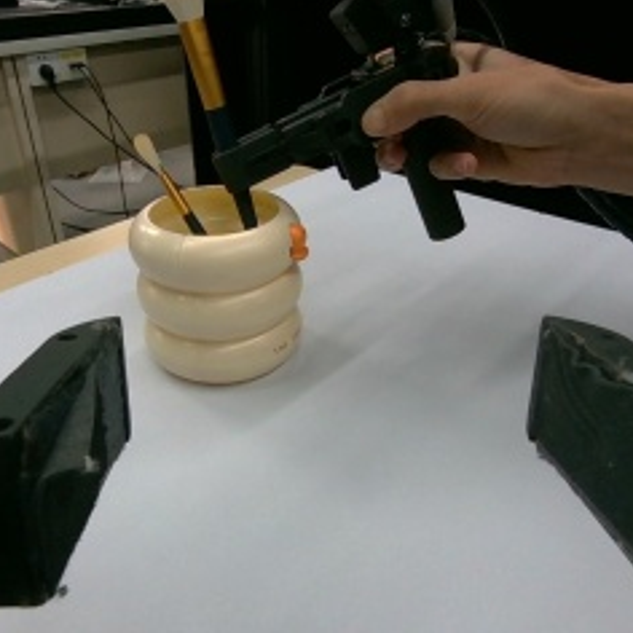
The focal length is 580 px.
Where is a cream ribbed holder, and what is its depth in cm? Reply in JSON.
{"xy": [218, 277], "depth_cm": 31.6}
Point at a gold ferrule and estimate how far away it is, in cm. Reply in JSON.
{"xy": [194, 36], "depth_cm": 31.0}
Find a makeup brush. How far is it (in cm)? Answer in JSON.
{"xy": [143, 143], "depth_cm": 35.5}
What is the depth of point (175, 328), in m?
0.341
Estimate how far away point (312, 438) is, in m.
0.324
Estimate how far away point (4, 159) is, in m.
1.582
